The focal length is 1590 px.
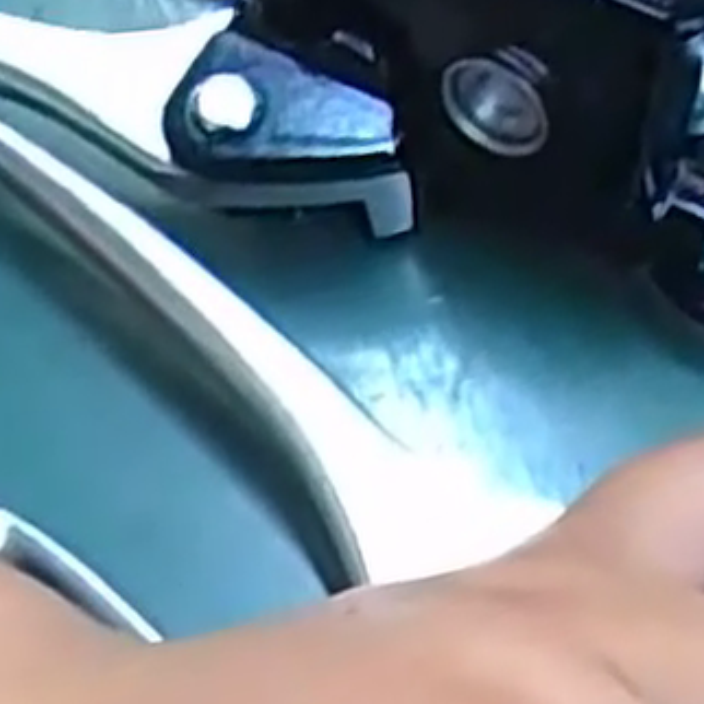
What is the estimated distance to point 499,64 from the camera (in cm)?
22.5

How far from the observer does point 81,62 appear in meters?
0.275

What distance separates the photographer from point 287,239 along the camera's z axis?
0.277m

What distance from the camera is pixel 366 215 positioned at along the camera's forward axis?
27.3 centimetres

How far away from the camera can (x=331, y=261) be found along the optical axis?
0.280 meters

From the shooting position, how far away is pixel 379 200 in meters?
0.264
